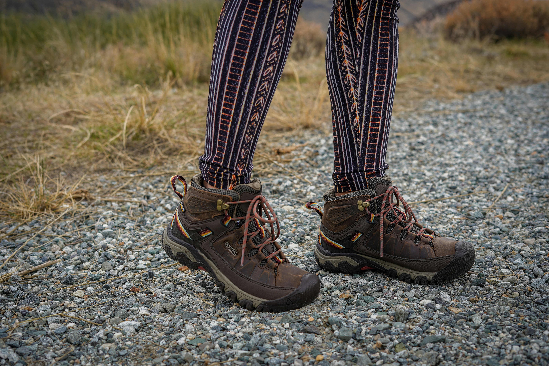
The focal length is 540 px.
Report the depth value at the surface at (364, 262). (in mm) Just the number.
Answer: 934
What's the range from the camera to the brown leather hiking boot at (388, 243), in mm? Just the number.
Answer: 909
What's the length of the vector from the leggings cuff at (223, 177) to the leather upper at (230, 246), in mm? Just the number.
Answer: 113
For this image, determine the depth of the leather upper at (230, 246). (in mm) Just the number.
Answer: 857
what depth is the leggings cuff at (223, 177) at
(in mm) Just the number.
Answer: 832
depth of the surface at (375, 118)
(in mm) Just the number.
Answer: 894
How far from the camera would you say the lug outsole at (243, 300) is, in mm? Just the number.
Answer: 839
